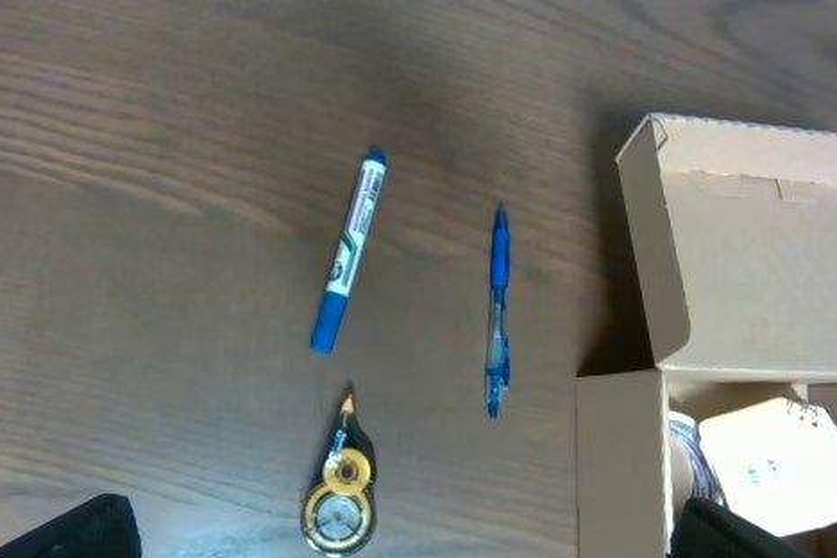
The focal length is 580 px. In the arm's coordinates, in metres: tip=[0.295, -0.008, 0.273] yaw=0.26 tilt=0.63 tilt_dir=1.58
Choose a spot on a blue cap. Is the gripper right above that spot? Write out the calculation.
Blue cap: at (333, 304)
Spot straight below the gripper: (317, 441)
Error right in the image ~ 0.008 m
Error up in the image ~ 0.087 m
Image right, in the arm's axes = (cos(yaw), sin(yaw)) = (cos(0.26), sin(0.26)) = (0.966, 0.257)
Image up, in the arm's axes = (-sin(yaw), cos(yaw)) = (-0.257, 0.966)
Move = error right * image right + error up * image up = 0.008 * (0.966, 0.257) + 0.087 * (-0.257, 0.966) = (-0.015, 0.086) m
Goal = tip + move = (0.295, -0.008) + (-0.015, 0.086) = (0.280, 0.078) m
Length of the move = sqrt((-0.015)**2 + 0.086**2) = 0.087 m
Lined up (within 0.02 m)? 0.087 >= 0.02, so no
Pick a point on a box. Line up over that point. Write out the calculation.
Box: at (798, 226)
Spot straight below the gripper: (317, 441)
Error right in the image ~ 0.279 m
Error up in the image ~ 0.133 m
Image right, in the arm's axes = (cos(yaw), sin(yaw)) = (cos(0.26), sin(0.26)) = (0.966, 0.257)
Image up, in the arm's axes = (-sin(yaw), cos(yaw)) = (-0.257, 0.966)
Move = error right * image right + error up * image up = 0.279 * (0.966, 0.257) + 0.133 * (-0.257, 0.966) = (0.235, 0.200) m
Goal = tip + move = (0.295, -0.008) + (0.235, 0.200) = (0.530, 0.192) m
Length of the move = sqrt(0.235**2 + 0.200**2) = 0.309 m
Lined up before the move (within 0.02 m)? 0.309 >= 0.02, so no
